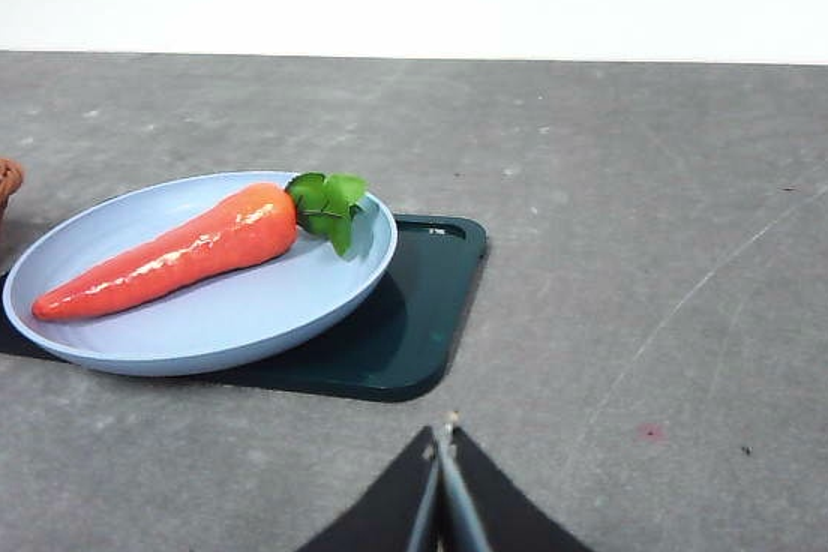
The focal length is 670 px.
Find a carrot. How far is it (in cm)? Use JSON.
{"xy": [246, 231], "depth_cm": 37.0}
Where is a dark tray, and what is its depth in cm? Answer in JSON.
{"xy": [387, 353], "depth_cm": 32.5}
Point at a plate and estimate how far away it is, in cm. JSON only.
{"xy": [243, 315], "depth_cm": 35.1}
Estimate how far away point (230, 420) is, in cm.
30.2
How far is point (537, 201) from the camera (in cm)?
45.9
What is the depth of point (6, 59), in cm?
81.3
